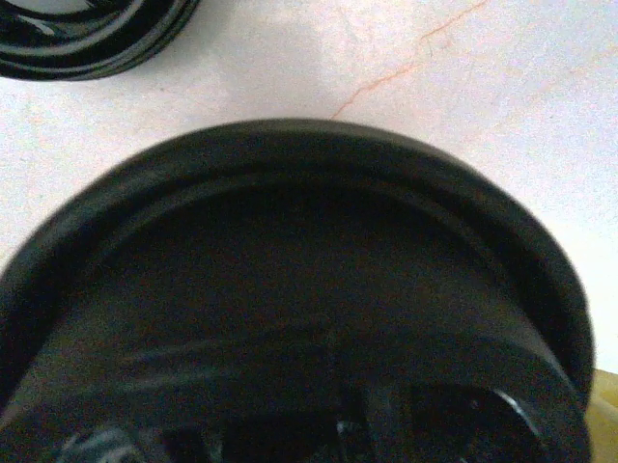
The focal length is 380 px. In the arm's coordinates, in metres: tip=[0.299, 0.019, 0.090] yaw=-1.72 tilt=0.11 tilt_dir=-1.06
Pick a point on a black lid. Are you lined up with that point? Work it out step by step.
Black lid: at (61, 39)
Going straight down, the gripper lands at: (296, 241)
Offset right in the image ≈ -0.062 m
Offset up in the image ≈ 0.076 m
Image right, in the arm's axes = (cos(yaw), sin(yaw)) = (cos(-1.72), sin(-1.72)) = (-0.149, -0.989)
Image up, in the arm's axes = (-sin(yaw), cos(yaw)) = (0.989, -0.149)
Move = offset right · image right + offset up · image up = -0.062 · (-0.149, -0.989) + 0.076 · (0.989, -0.149) = (0.084, 0.050) m
Goal = tip + move = (0.299, 0.019) + (0.084, 0.050) = (0.383, 0.069) m
Length of the move = √(0.084² + 0.050²) = 0.098 m
Lined up (within 0.02 m)? 0.098 ≥ 0.02, so no
